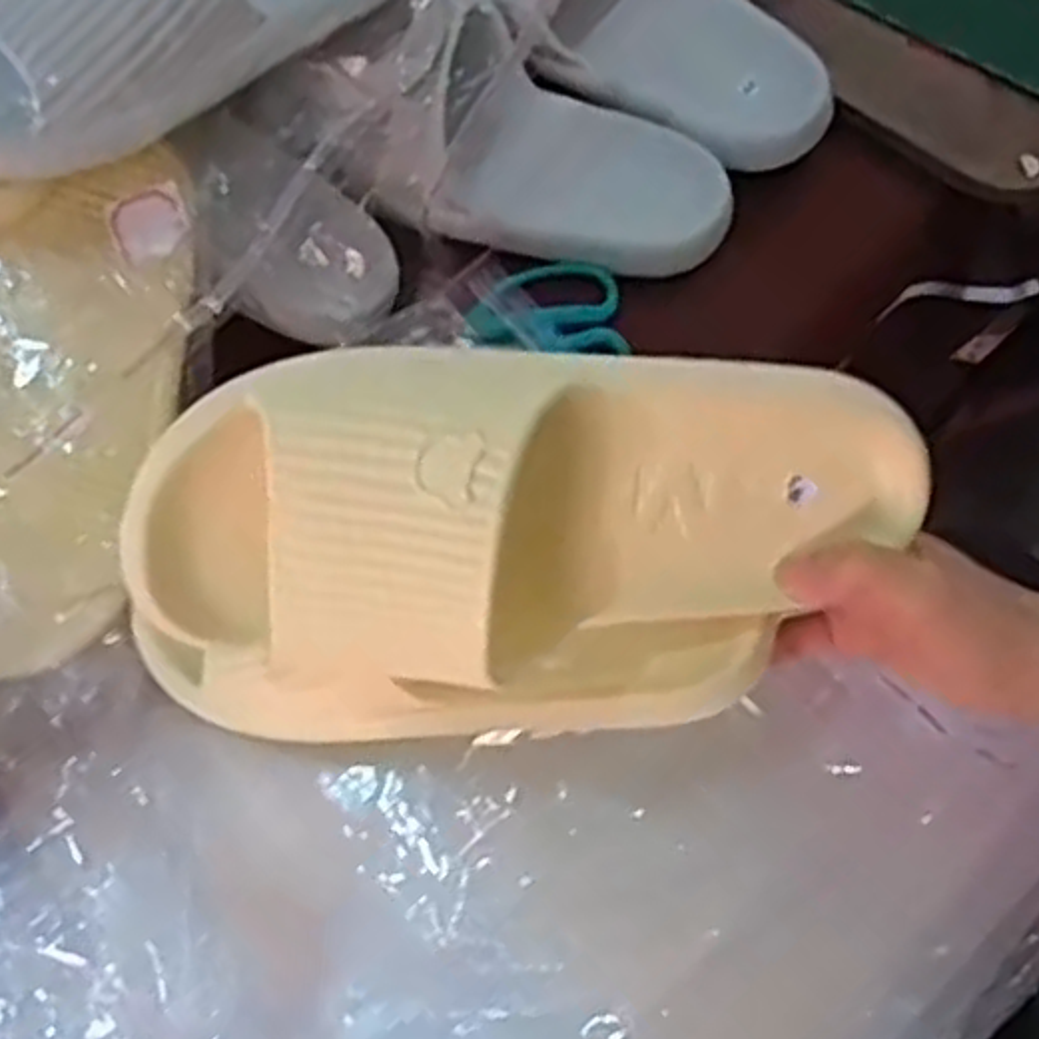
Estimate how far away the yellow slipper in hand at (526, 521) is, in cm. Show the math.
Edges: (119, 531), (917, 531)
Real span ≈ 27.4 cm
Span in the image = 917 - 119 = 798 px
Focal length ≈ 1200 px
Distance = focal length × real span / span in the image = 1200 × 27.4 / 798 = 41.2 cm
